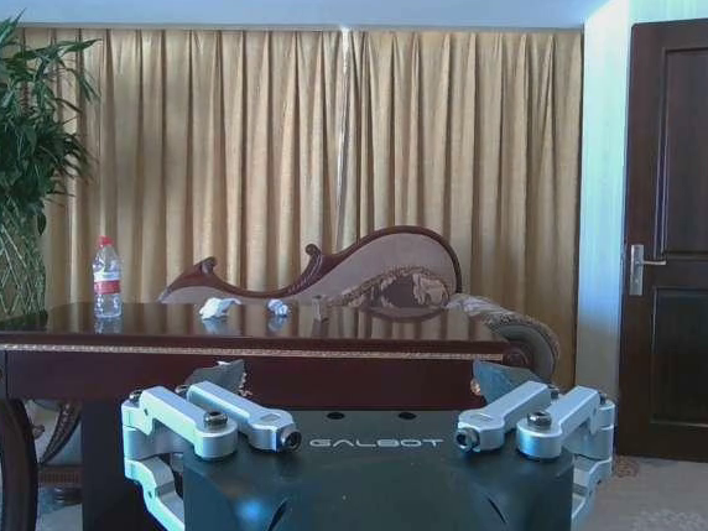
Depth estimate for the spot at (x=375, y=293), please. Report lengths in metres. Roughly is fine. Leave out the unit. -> 2.4
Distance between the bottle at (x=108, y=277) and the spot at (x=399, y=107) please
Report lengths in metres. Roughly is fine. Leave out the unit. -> 2.4
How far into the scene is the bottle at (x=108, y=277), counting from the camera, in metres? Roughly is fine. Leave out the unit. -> 1.2
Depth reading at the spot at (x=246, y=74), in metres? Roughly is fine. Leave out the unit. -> 3.1
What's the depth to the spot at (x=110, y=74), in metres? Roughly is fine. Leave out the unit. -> 3.1
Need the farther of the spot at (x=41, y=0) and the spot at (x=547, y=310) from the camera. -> spot at (x=547, y=310)
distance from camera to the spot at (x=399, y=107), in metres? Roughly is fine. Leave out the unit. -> 3.2
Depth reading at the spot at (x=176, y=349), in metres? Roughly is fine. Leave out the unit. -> 1.0
